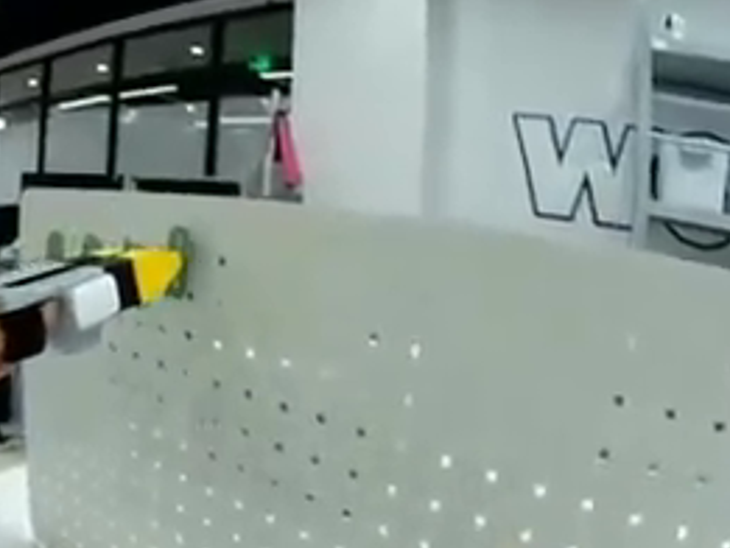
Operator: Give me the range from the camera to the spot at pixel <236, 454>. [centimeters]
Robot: 35 cm
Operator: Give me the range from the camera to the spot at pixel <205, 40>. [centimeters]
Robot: 396 cm
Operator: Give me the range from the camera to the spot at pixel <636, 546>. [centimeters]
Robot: 24 cm
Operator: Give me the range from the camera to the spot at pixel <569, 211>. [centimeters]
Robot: 255 cm
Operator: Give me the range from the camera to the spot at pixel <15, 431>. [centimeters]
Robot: 223 cm
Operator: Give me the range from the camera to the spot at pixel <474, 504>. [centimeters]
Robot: 28 cm
